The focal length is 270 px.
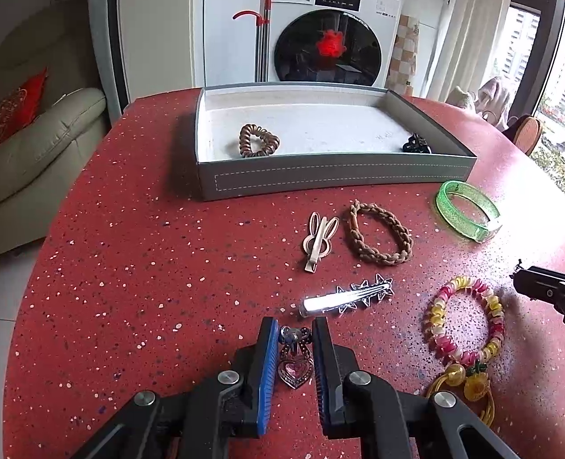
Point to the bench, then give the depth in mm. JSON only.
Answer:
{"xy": [114, 306], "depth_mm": 147}

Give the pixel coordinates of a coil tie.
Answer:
(259, 140)

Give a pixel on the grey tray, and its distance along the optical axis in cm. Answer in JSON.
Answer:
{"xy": [337, 175], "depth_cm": 22.2}

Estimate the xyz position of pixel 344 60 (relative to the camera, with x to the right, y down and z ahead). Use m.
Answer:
(0.267, -0.774, 1.061)

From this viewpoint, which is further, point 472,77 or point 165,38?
point 472,77

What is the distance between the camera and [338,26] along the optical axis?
0.934 metres

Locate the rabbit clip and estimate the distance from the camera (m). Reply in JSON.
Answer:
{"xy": [318, 239], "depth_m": 0.186}

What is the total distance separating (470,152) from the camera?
25.1 centimetres

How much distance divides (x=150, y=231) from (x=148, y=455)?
0.171 m

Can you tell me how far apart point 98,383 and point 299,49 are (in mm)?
1265

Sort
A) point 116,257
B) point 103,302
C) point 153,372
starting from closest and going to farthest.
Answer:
1. point 153,372
2. point 103,302
3. point 116,257

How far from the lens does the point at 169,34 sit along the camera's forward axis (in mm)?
681

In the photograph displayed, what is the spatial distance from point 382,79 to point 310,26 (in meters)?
0.439

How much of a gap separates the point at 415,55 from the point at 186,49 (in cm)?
107.5

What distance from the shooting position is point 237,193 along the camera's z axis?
21.4cm

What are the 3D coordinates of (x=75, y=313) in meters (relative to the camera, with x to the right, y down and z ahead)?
(-0.141, 0.052, 0.140)

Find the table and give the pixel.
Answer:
(538,235)

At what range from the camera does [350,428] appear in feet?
0.191

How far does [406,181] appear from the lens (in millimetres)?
244

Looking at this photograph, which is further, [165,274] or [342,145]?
[342,145]

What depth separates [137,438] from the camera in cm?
4.5

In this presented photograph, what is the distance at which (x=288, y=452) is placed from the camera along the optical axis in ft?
0.319
